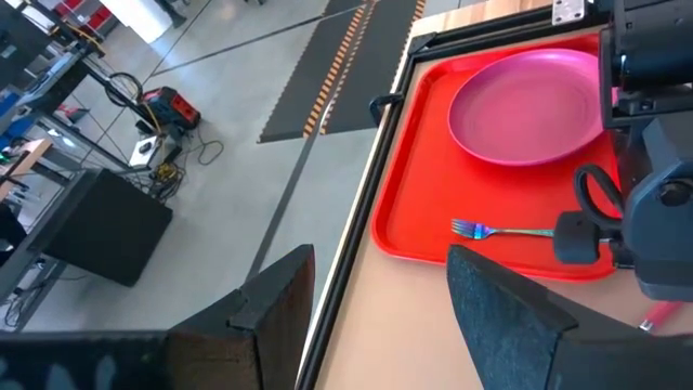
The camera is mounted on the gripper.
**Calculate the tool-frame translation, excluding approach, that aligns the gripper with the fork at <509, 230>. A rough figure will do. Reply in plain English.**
It's 22 centimeters to the right and 16 centimeters down.

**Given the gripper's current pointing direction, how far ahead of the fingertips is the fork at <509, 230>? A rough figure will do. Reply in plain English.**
About 36 centimeters.

